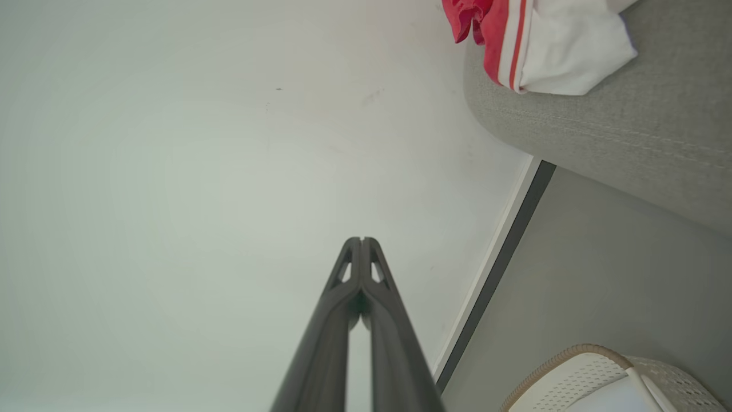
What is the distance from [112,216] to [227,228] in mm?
239

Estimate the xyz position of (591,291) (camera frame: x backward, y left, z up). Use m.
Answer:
(-0.493, -0.416, -0.116)

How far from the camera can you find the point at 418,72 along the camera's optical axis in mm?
498

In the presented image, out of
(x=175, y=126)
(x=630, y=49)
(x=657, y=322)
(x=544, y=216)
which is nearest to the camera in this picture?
(x=630, y=49)

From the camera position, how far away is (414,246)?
655 millimetres

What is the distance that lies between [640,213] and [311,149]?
0.58 m

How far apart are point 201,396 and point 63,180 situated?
27.01 inches

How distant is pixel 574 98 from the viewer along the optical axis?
0.646 feet

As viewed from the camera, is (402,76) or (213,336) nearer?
(402,76)

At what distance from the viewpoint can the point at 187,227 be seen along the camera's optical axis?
59.4 cm

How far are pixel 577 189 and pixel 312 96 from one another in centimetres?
55.5

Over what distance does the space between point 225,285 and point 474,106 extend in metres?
0.64

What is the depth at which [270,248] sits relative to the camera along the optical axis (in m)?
0.63

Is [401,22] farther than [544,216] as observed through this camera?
No

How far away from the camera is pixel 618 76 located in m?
0.16

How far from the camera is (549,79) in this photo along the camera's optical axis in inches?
7.40

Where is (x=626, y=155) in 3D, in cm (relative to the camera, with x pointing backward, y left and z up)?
(-17.7, -17.5, 4.8)

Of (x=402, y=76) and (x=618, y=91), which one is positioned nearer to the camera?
(x=618, y=91)

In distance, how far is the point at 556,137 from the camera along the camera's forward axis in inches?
9.31

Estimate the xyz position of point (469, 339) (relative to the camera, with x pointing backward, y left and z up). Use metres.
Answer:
(-0.796, -0.304, -0.323)

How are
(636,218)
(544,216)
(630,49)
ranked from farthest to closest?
(544,216) > (636,218) > (630,49)

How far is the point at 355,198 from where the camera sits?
0.59 m

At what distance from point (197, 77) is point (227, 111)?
7.1 centimetres
